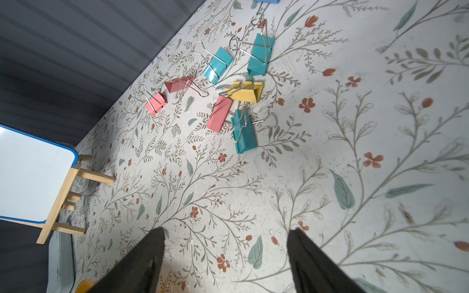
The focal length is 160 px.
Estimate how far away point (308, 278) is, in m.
0.076
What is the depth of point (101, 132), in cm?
55.4
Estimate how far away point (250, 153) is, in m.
0.219
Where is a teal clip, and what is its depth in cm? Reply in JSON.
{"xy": [218, 64], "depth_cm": 27.3}
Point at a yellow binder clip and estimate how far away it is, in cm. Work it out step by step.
Position in the image: (245, 92)
Endpoints: (224, 90), (260, 92)
Apparent size = √((260 - 224)² + (92 - 90)²) = 36 px
Real size ≈ 4.9 cm
Distance from the camera = focal length · real size / apparent size = 160 · 4.9 / 36 = 21.8 cm
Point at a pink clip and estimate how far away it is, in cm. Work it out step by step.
Position in the image: (179, 83)
Endpoints: (166, 87), (192, 79)
Apparent size = √((192 - 166)² + (87 - 79)²) = 27 px
Real size ≈ 5.0 cm
Distance from the camera = focal length · real size / apparent size = 160 · 5.0 / 27 = 29.6 cm
